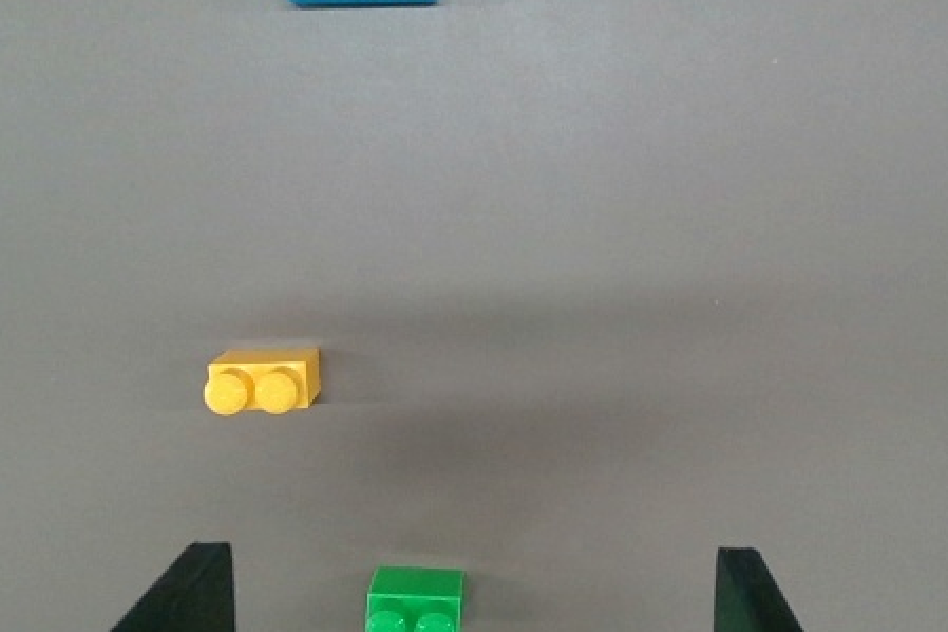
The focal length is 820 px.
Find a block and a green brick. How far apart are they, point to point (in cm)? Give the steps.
Block: at (262, 381), depth ≈ 50.6 cm
Green brick: at (414, 605), depth ≈ 55.0 cm
Difference in the image plane ≈ 18.1 cm
Depth difference = 55.0 - 50.6 = 4.4 cm
Distance = sqrt(difference in the image plane^2 + depth difference^2) = sqrt(18.1^2 + 4.4^2) = 18.6 cm
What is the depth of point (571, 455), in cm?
58.1
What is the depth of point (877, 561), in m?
0.601
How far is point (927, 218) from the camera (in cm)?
56.6
